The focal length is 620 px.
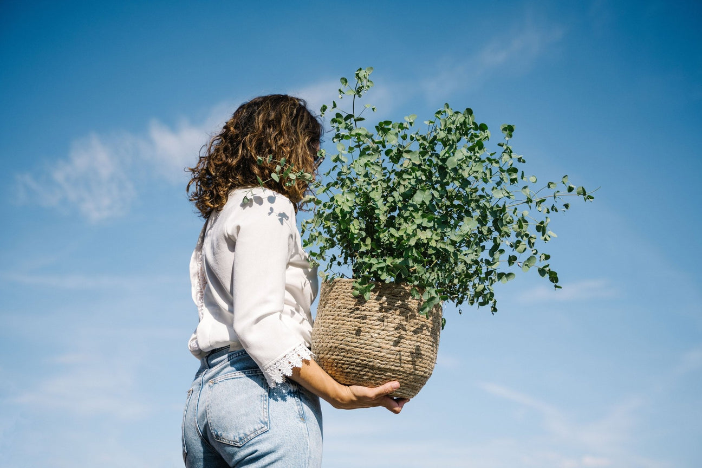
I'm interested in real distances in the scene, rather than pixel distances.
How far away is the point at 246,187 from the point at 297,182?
0.16 meters

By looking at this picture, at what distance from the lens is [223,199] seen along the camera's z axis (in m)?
1.96

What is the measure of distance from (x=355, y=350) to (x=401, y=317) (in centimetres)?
16

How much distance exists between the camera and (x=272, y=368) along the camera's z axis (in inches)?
64.0

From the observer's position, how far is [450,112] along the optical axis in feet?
6.04

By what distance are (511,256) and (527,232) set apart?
0.09 m

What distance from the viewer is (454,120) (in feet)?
5.95

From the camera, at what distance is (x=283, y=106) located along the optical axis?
6.69 ft

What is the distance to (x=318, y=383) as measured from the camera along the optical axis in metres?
1.70

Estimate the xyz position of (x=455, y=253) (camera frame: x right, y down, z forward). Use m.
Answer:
(0.31, 0.06, 1.81)

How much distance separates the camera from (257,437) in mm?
1597

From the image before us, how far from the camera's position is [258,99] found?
6.80 feet

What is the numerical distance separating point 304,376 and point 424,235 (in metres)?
0.51

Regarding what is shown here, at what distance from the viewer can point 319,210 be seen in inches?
72.8

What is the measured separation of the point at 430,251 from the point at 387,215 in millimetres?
163

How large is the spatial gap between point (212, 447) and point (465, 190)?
1031mm

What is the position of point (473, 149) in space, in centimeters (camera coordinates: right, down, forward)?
(36, -25, 181)

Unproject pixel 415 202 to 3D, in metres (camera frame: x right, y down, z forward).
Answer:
(0.19, -0.09, 1.77)
